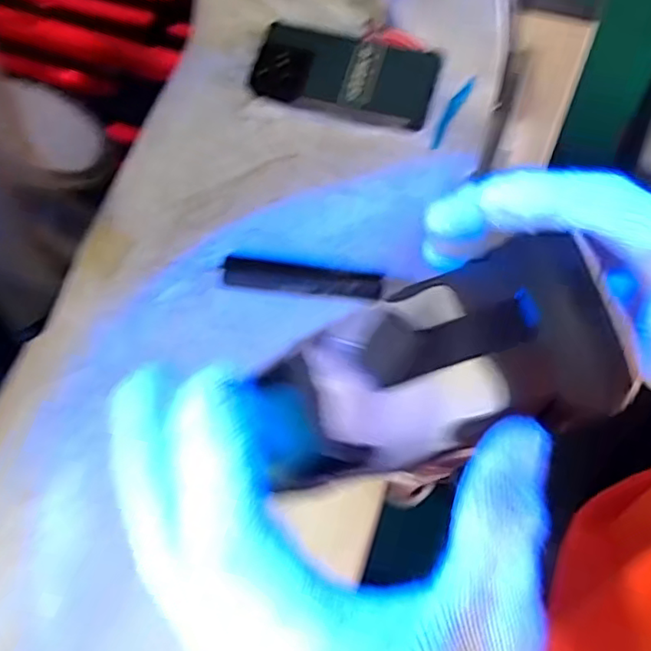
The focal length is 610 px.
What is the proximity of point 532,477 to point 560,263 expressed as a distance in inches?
3.15

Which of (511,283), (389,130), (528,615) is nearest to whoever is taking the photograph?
(528,615)

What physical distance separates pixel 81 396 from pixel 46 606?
0.14 m

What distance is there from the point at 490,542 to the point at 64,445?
14.34 inches

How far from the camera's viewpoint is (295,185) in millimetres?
533

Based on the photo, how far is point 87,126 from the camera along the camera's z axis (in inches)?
23.43

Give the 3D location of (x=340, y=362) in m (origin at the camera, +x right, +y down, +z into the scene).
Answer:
(0.005, 0.012, 0.195)

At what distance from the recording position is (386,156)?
53.2 centimetres

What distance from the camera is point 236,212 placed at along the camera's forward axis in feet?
1.74

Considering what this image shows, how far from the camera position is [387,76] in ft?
1.77

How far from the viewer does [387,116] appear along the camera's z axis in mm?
532

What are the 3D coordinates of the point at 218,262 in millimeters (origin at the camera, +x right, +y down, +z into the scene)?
(-86, -52, 511)

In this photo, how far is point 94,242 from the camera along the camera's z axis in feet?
1.72

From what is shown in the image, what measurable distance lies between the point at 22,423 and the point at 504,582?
0.40m

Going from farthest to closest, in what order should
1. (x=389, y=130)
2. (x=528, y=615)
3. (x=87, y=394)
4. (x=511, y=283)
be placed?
(x=389, y=130) → (x=87, y=394) → (x=511, y=283) → (x=528, y=615)

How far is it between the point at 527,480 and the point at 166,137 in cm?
47.5

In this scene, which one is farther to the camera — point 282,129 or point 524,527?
point 282,129

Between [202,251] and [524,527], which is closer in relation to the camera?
[524,527]

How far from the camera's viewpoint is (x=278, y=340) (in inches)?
19.01

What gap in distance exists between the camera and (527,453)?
7.87 inches

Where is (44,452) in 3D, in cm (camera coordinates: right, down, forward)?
(-20.2, 9.2, 46.0)

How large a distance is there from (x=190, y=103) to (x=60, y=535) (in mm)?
378
